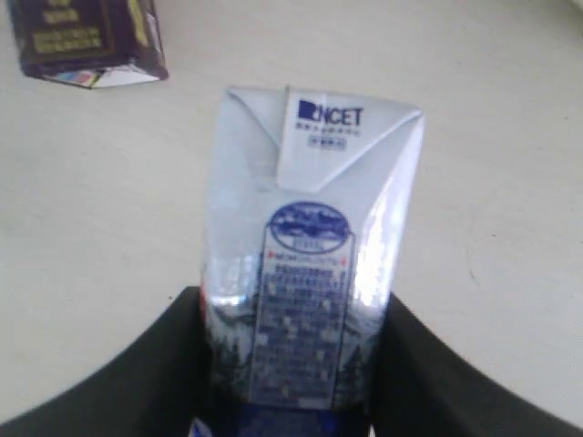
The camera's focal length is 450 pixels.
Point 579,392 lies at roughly 21.2 cm from the camera.
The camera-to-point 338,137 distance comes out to 8.5 cm.
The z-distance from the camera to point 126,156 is 18.5 cm.
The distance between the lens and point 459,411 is 6.5 cm.
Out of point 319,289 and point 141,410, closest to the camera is point 141,410.
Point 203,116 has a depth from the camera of 18.3 cm.
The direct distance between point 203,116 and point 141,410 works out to 13.4 cm.
